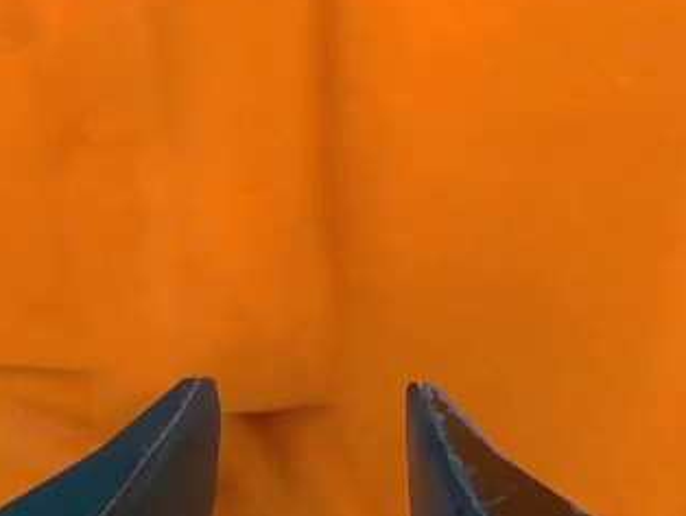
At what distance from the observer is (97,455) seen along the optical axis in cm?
10.7

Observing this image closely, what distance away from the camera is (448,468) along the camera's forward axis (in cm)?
10.1

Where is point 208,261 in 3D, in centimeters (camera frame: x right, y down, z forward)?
(-3.4, 0.1, 22.0)

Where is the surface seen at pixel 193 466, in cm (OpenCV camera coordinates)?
(-2.1, 3.0, 12.1)

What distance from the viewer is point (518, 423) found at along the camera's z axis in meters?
0.221

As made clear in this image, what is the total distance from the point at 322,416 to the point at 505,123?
0.089 metres

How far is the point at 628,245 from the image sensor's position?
21.9 cm

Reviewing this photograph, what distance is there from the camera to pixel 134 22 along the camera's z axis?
0.214 m

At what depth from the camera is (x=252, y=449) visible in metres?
0.221

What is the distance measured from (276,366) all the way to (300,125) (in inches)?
2.44

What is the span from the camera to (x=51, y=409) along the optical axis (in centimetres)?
22.0

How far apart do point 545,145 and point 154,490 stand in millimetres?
153

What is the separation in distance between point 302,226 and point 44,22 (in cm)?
8.2

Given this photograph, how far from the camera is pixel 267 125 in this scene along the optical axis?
0.714ft

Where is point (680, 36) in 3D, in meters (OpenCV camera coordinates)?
(0.087, -0.057, 0.217)

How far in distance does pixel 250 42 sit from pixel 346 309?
0.072 m

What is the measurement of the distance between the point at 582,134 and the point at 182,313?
0.370ft

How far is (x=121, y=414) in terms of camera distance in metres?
0.221
